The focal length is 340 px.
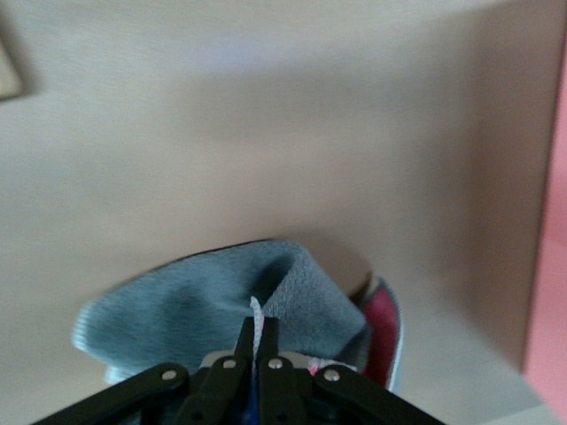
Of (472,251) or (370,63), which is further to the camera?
(472,251)

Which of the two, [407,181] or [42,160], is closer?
[42,160]

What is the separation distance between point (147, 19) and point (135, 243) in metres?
0.11

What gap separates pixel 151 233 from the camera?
0.608ft

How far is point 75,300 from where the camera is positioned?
19.2 cm

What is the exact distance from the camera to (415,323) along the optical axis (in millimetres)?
243

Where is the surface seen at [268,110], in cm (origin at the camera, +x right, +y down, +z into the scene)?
(-0.8, -5.2, 17.2)

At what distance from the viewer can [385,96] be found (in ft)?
0.59

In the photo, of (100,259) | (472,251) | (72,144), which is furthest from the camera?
(472,251)

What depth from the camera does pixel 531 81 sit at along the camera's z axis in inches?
7.47

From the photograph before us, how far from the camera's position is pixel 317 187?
192 mm

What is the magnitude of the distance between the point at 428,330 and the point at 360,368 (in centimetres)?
7.6

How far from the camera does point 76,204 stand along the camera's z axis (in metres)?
0.17

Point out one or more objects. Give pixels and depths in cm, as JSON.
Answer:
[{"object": "grey cloth", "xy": [195, 311], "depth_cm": 20.2}]

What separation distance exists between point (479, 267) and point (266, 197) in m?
0.16

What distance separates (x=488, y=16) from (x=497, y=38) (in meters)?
0.01

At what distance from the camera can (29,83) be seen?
0.493ft

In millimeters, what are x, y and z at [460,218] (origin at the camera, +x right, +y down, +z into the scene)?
(110, 3, 216)
